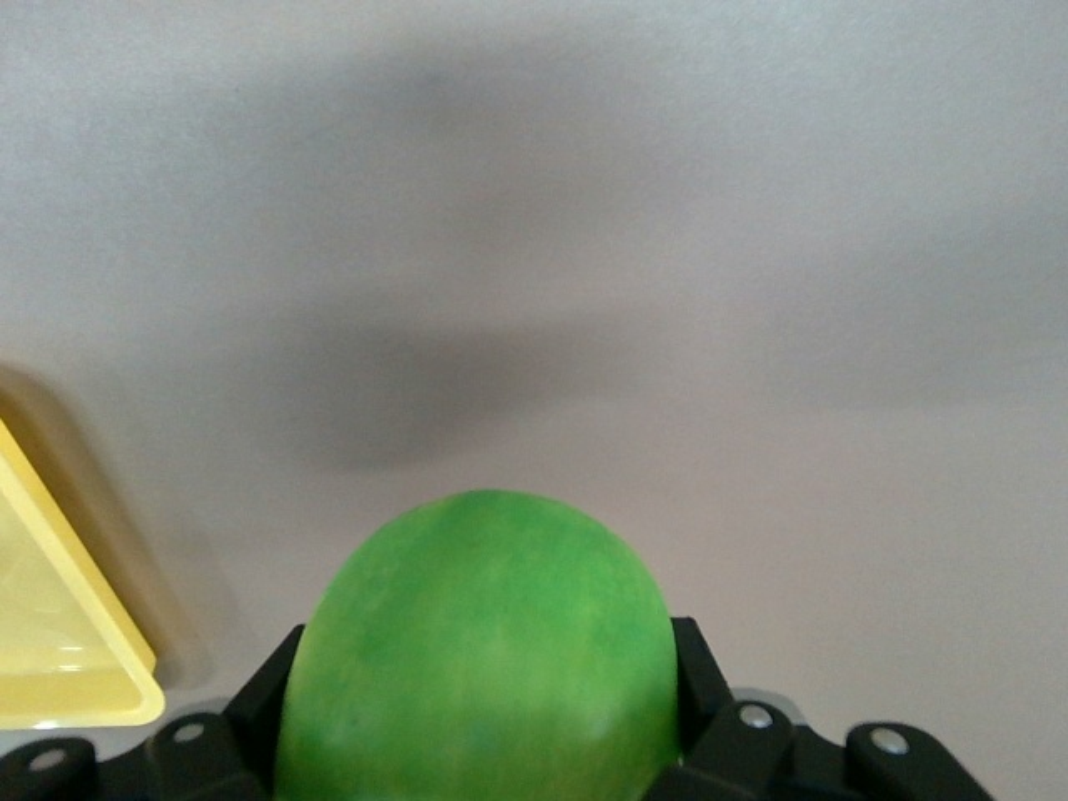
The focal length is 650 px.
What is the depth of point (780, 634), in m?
0.385
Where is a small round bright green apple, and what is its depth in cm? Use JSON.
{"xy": [488, 649], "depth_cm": 10.4}
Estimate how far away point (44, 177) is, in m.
0.282
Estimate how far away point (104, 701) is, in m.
0.439
